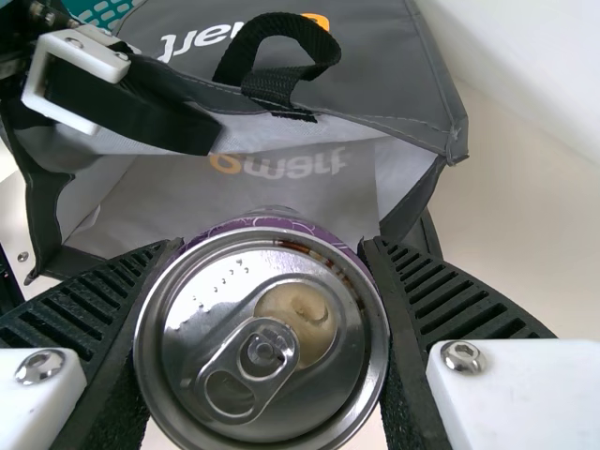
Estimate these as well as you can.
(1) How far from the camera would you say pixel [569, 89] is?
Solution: Looks like 14.2 inches.
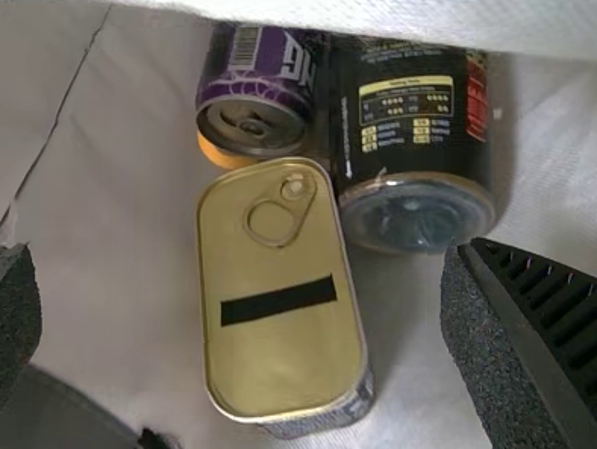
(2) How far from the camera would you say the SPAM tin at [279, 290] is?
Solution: Looks like 9.0 inches.
